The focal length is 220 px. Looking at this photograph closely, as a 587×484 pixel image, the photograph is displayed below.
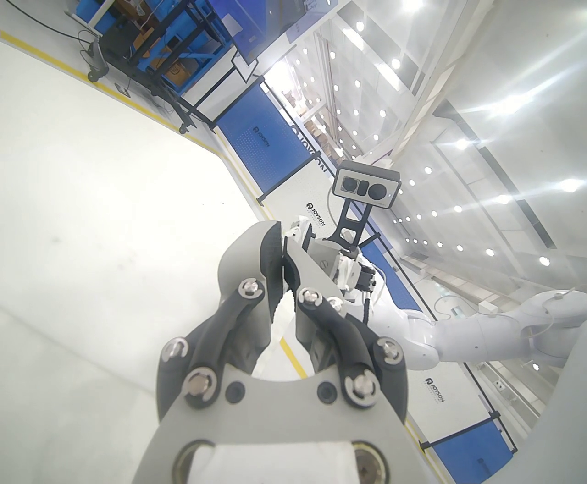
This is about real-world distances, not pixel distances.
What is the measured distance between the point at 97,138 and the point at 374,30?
5532 mm

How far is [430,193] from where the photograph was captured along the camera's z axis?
18.922ft

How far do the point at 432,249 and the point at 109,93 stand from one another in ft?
27.19

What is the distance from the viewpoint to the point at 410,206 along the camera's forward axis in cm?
690.1

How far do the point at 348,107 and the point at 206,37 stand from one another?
4949mm

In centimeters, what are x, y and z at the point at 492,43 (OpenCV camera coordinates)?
(285.0, -271.7, 259.1)

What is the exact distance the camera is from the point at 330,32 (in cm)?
462.3

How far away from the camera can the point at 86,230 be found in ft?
0.77

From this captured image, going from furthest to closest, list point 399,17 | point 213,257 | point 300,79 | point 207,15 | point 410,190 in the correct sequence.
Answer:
point 410,190 → point 300,79 → point 399,17 → point 207,15 → point 213,257

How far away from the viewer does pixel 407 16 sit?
3.17m

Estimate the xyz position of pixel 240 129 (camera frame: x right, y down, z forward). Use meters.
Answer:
(-0.705, -1.841, 3.534)

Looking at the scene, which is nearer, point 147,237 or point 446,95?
point 147,237

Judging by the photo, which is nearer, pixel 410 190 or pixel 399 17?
pixel 399 17

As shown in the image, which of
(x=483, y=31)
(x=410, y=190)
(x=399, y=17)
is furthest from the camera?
(x=410, y=190)

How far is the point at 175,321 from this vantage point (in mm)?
273

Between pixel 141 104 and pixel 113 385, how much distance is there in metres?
2.67

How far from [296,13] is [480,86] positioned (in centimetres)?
308.0

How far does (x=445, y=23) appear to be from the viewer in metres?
2.84

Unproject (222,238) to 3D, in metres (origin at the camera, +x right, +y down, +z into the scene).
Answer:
(-0.141, -0.009, 0.499)

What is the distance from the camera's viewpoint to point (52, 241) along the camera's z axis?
198 millimetres

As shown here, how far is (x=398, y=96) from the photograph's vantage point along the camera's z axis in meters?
4.53

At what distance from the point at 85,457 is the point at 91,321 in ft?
0.35

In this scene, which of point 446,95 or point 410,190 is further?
point 410,190
